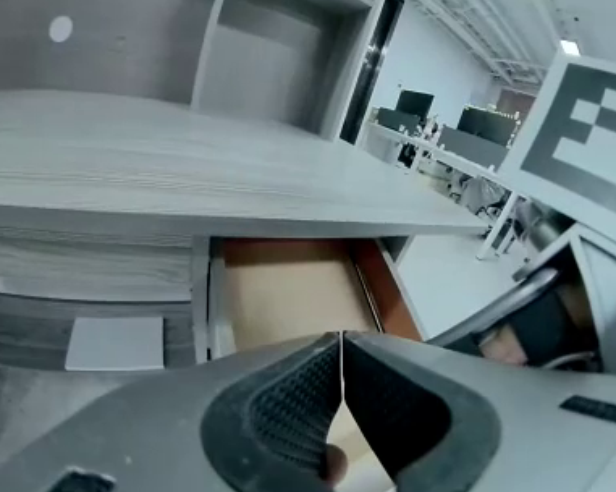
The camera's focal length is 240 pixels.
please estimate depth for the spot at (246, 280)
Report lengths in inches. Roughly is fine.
10 inches
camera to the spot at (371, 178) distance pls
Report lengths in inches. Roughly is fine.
10 inches
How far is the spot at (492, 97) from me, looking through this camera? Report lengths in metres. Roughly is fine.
3.41 metres
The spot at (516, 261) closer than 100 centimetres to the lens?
no
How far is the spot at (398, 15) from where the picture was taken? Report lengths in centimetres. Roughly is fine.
233 centimetres
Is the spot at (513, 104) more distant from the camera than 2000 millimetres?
yes
